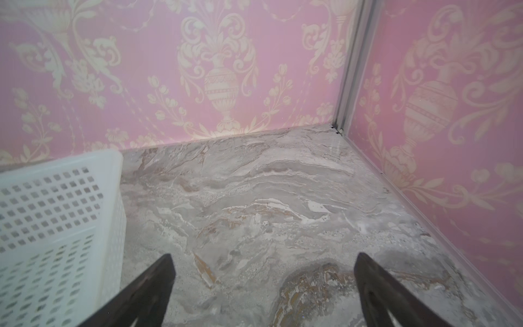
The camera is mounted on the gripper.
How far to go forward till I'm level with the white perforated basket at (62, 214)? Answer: Around 14.1 cm forward.
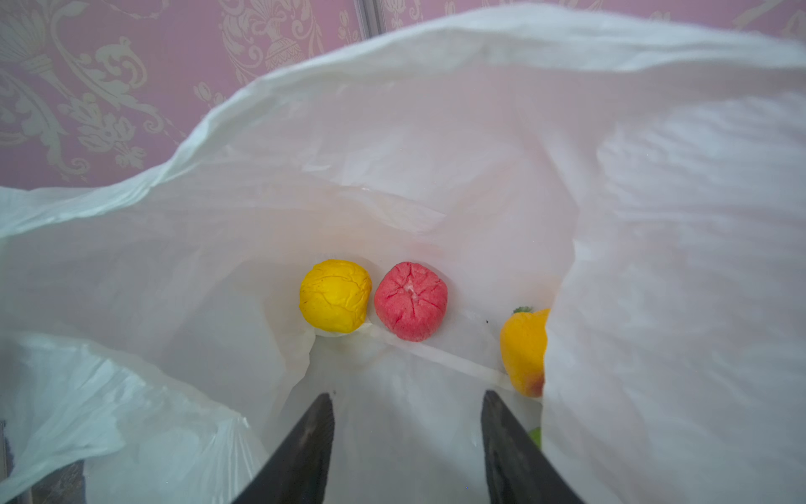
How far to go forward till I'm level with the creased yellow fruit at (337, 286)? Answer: Around 17.0 cm forward.
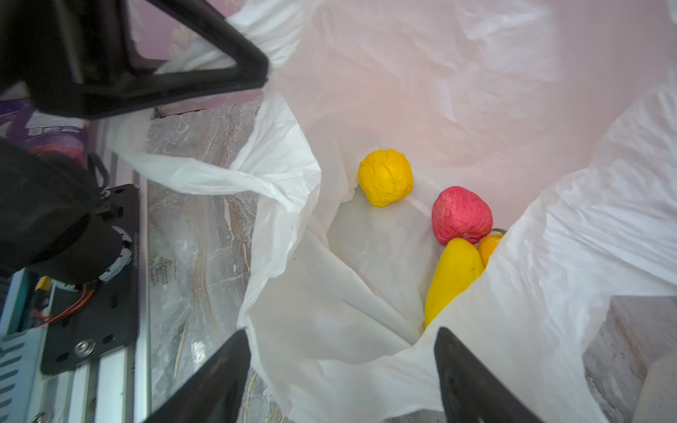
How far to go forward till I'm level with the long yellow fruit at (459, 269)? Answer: Around 13.5 cm forward.
